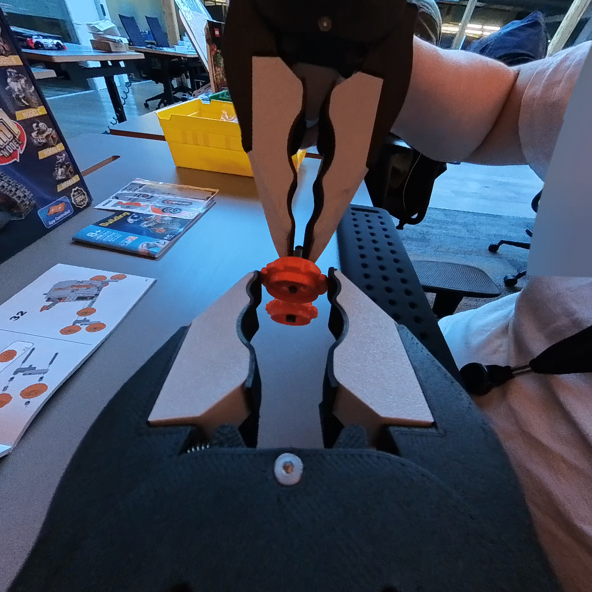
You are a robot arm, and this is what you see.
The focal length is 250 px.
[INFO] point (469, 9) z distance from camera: 4606mm
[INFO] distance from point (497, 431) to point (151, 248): 431mm
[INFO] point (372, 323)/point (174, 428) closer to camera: Point (174, 428)
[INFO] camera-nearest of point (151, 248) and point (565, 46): Point (151, 248)
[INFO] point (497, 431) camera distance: 216mm
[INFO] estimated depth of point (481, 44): 872mm
